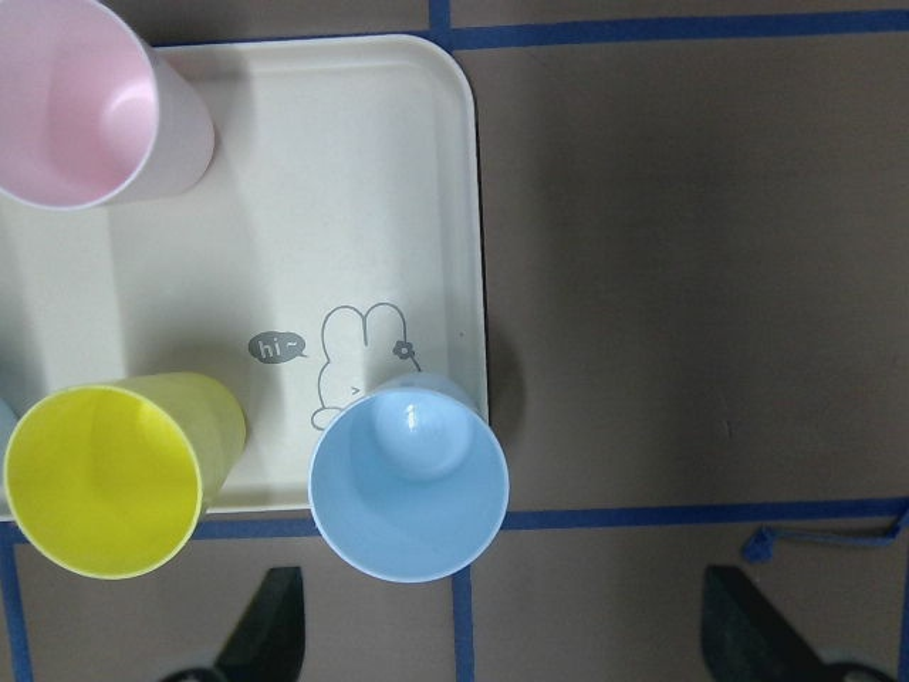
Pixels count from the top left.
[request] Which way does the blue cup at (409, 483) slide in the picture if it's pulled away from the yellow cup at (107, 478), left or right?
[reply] right
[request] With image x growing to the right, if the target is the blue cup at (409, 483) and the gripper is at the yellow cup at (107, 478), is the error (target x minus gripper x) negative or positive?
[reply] positive
